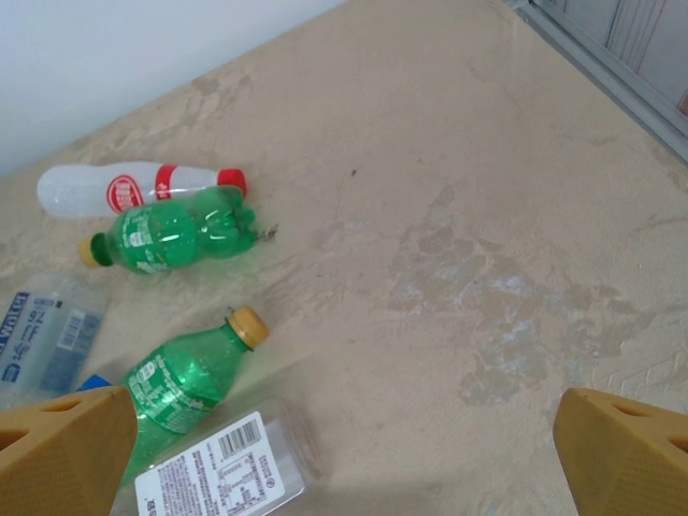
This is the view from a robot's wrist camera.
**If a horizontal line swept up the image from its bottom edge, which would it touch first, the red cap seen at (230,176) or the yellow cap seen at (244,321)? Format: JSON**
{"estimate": "the yellow cap"}

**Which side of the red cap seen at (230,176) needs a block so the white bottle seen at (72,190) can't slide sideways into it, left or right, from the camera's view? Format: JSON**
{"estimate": "left"}

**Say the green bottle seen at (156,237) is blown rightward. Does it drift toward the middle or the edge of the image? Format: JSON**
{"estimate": "the middle"}

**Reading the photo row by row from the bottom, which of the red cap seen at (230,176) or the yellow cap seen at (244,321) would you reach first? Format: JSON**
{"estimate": "the yellow cap"}

